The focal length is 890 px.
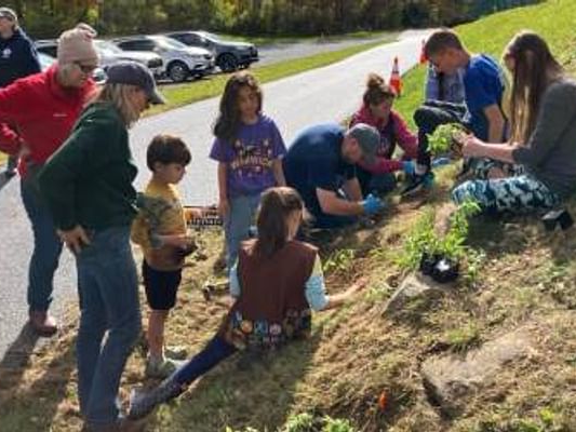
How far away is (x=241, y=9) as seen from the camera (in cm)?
6466

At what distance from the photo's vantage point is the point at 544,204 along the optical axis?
5340 mm

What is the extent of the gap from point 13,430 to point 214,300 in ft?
6.26

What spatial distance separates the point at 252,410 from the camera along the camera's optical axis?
4.62 meters

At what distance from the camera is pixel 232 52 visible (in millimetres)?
37209

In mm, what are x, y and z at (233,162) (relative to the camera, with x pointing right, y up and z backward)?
(-372, 369, -6184)

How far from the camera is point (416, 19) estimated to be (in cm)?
6507

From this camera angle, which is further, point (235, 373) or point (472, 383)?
point (235, 373)

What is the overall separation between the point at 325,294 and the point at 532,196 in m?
1.38

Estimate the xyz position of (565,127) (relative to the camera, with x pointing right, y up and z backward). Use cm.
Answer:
(167, 53, -529)

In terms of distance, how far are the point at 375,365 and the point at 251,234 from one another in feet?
6.71

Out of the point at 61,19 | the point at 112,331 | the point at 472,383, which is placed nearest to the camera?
the point at 472,383

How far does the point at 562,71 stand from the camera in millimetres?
5431

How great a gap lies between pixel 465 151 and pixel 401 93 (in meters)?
11.1

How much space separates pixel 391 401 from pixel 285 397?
25.5 inches

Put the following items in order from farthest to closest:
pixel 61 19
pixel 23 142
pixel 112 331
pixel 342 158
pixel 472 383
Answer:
pixel 61 19, pixel 342 158, pixel 23 142, pixel 112 331, pixel 472 383

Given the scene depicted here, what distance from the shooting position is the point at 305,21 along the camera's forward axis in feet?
207

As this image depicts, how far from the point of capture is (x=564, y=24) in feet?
53.4

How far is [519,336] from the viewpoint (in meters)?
4.11

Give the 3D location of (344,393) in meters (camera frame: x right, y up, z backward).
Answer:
(0.28, -0.88, -4.39)

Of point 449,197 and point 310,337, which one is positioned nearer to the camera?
point 310,337

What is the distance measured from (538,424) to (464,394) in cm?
43

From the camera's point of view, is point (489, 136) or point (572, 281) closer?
point (572, 281)
